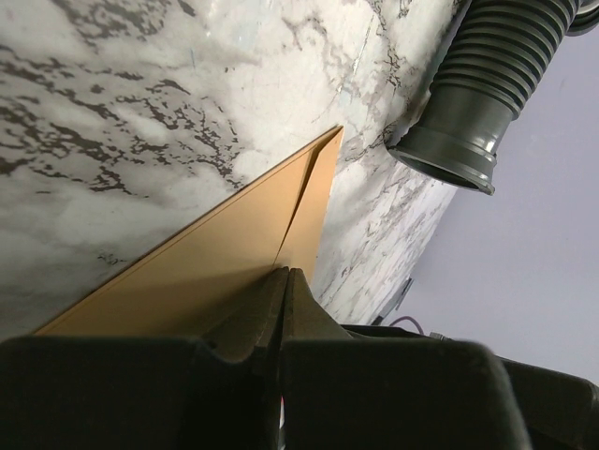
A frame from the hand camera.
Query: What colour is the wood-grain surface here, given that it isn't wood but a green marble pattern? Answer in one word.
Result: White
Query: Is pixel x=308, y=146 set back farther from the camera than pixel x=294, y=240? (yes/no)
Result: No
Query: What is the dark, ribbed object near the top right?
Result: A corrugated plastic hose
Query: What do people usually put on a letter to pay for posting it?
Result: A postage stamp
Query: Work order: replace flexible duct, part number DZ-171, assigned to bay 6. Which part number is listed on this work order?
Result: The part number listed is DZ-171.
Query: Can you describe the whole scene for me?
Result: A tan, folded paper item that looks like an envelope lies on a white surface with dark marble-like veining. A dark ribbed hose rests toward the upper right, with a plain pale greyish-purple area beyond the surface. Black gripper fingers reach in from the bottom edge.
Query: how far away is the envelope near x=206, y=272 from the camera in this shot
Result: Roughly 10.5 cm
